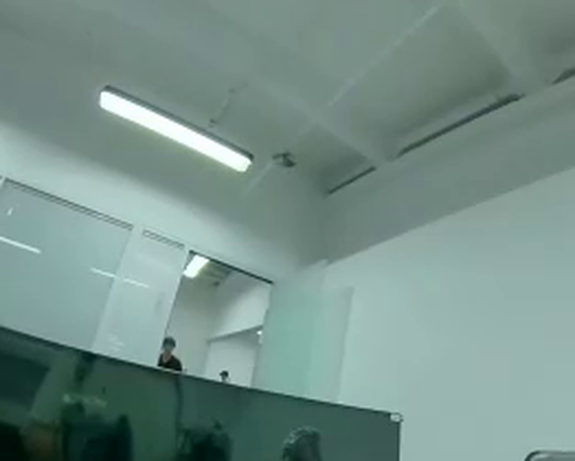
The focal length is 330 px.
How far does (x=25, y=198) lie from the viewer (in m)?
2.415

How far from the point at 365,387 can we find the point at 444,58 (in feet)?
8.093

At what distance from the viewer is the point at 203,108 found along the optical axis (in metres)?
3.201

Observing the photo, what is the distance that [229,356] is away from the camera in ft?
10.385

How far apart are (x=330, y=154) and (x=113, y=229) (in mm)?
2286

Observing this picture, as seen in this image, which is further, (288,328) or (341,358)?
(288,328)

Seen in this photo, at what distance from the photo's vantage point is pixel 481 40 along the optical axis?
2068 mm

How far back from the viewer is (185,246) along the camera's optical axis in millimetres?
2983

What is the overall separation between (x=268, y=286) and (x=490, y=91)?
2.715 metres

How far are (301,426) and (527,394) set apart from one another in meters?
1.403

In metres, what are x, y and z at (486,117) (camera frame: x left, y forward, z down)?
(-1.467, 2.297, -0.912)

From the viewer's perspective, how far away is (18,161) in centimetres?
245.2

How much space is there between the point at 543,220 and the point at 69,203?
3371 millimetres

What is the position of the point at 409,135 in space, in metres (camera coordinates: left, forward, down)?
(-1.128, 3.060, -0.931)

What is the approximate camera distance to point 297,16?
7.546 feet

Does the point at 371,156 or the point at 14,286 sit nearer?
the point at 14,286

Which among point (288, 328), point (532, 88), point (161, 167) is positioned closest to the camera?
point (532, 88)

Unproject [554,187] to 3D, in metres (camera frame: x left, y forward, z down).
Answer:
(-1.460, 1.565, -0.307)

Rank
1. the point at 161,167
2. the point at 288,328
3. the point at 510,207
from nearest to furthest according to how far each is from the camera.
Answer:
the point at 510,207 → the point at 288,328 → the point at 161,167

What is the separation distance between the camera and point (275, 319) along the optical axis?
117.97 inches

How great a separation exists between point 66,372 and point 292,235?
339.2 centimetres

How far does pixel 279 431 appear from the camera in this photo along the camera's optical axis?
0.340 m
